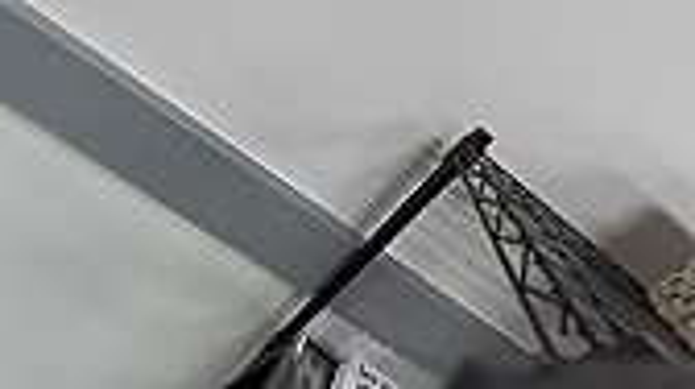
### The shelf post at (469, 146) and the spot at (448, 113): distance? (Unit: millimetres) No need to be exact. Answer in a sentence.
The actual distance between the shelf post at (469, 146) and the spot at (448, 113) is close to 85 mm.

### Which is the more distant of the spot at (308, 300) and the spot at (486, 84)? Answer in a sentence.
Of the two, the spot at (308, 300) and the spot at (486, 84), the farther is the spot at (308, 300).

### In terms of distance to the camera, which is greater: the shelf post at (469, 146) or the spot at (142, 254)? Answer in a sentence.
Between the shelf post at (469, 146) and the spot at (142, 254), the object deeper in the scene is the spot at (142, 254).

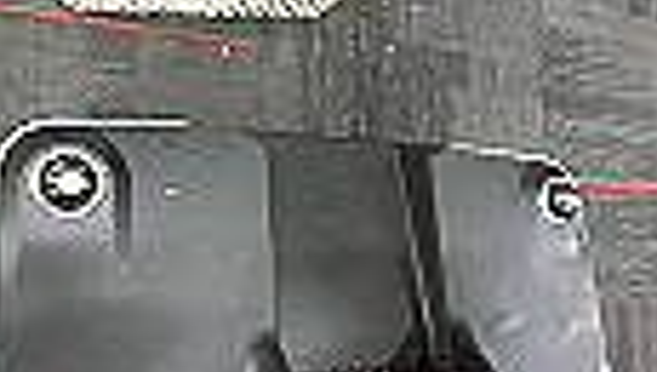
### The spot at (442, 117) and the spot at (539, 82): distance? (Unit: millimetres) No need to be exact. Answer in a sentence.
The actual distance between the spot at (442, 117) and the spot at (539, 82) is close to 260 mm.

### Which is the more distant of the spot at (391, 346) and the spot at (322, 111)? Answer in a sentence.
Of the two, the spot at (391, 346) and the spot at (322, 111), the farther is the spot at (322, 111).

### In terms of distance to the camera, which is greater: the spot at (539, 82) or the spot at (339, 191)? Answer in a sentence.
Between the spot at (539, 82) and the spot at (339, 191), the object deeper in the scene is the spot at (539, 82).

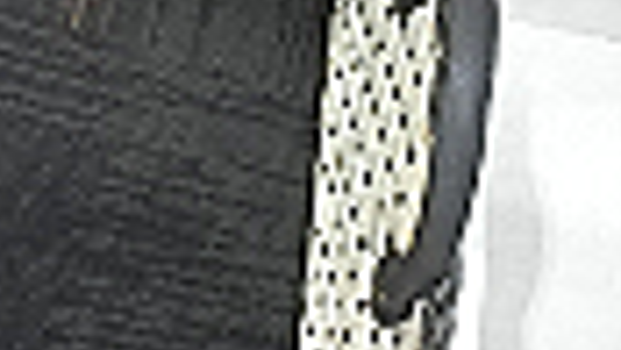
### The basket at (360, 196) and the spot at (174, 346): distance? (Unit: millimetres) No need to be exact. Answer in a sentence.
The actual distance between the basket at (360, 196) and the spot at (174, 346) is close to 138 mm.

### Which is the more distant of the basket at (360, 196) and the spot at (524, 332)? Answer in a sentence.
Of the two, the basket at (360, 196) and the spot at (524, 332), the farther is the spot at (524, 332).

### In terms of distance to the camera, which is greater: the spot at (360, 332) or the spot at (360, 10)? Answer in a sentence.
Between the spot at (360, 332) and the spot at (360, 10), the object deeper in the scene is the spot at (360, 10).

